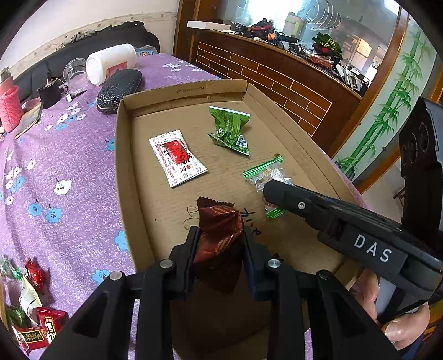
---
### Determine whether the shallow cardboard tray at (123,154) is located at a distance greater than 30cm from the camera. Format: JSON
{"result": false}

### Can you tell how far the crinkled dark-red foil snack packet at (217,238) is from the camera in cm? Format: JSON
{"result_cm": 9.6}

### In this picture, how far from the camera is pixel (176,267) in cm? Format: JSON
{"result_cm": 7.5}

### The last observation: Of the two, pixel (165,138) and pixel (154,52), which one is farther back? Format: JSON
{"result": "pixel (154,52)"}

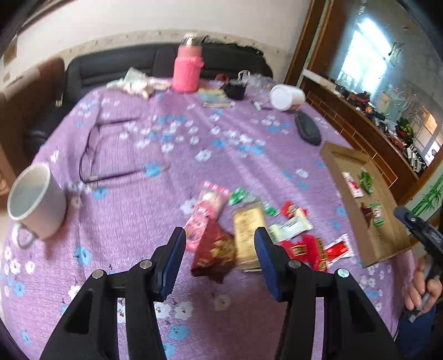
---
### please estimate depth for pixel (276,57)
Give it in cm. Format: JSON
{"result_cm": 134.6}

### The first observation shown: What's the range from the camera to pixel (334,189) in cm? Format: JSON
{"result_cm": 17.1}

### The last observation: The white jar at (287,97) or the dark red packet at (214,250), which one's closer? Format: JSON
{"result": "dark red packet"}

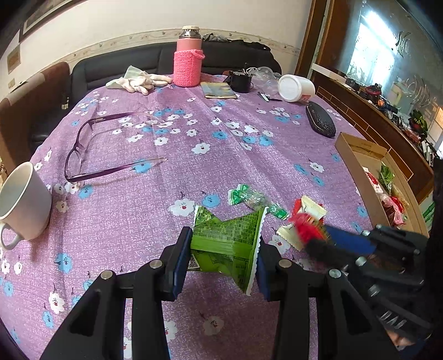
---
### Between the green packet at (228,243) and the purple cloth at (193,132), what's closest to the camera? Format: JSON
{"result": "green packet"}

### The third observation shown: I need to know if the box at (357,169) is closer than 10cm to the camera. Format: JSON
{"result": false}

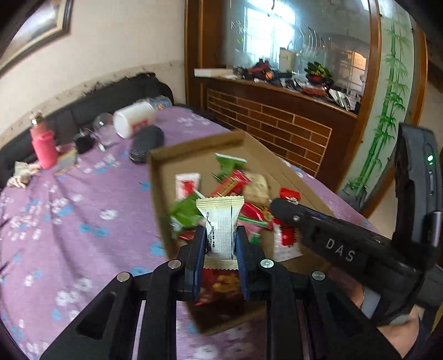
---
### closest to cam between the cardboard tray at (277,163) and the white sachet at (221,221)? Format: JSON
{"result": "white sachet"}

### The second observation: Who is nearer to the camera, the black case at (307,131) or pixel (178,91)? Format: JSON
{"result": "black case at (307,131)"}

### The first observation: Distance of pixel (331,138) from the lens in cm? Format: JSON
{"result_cm": 68.0}

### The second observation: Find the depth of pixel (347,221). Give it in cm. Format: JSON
{"result_cm": 25.1}

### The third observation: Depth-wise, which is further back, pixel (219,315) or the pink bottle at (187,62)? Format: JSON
{"result": "pink bottle at (187,62)"}

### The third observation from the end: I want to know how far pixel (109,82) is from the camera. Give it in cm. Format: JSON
{"result_cm": 92.7}

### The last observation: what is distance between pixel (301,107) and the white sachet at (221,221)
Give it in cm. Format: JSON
{"result_cm": 82.8}

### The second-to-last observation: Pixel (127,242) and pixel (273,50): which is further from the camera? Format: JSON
{"result": "pixel (273,50)"}

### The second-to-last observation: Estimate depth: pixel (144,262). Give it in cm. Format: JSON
{"result_cm": 13.4}

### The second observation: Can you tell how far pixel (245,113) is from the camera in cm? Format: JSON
{"result_cm": 42.1}

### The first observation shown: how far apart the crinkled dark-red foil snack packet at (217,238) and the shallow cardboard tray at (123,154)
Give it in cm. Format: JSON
{"result_cm": 12.1}

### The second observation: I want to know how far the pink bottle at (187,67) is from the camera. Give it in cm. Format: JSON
{"result_cm": 38.2}

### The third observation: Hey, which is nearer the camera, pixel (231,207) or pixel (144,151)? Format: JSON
{"result": "pixel (231,207)"}

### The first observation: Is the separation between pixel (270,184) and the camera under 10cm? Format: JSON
{"result": false}

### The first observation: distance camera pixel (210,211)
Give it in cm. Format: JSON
{"result_cm": 10.1}

